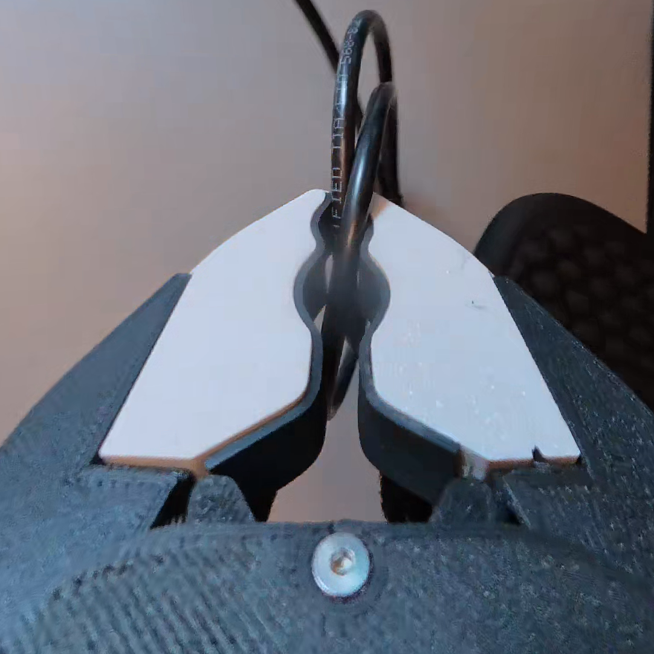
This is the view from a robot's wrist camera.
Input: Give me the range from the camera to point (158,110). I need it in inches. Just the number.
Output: 7
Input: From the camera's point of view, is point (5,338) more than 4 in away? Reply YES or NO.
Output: YES
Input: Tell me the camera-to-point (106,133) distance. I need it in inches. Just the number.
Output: 7
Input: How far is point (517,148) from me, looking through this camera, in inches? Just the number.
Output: 9
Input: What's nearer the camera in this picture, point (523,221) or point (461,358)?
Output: point (461,358)
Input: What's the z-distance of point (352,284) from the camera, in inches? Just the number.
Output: 5
